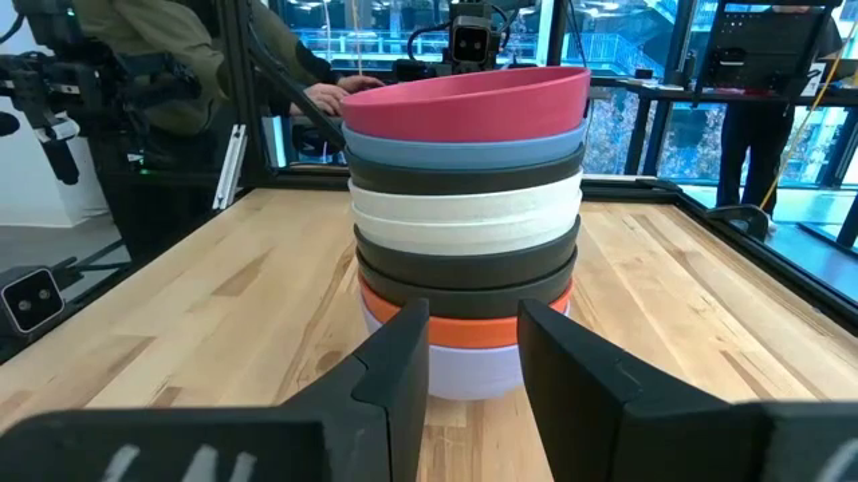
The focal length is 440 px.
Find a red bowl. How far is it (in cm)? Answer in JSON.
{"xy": [516, 105], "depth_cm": 20.1}
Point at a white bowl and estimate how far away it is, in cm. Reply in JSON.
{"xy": [516, 232], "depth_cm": 22.9}
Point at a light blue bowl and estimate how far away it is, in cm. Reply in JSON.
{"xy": [531, 151], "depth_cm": 21.3}
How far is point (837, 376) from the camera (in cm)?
35.3
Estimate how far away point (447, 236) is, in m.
0.23
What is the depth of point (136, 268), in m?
0.48
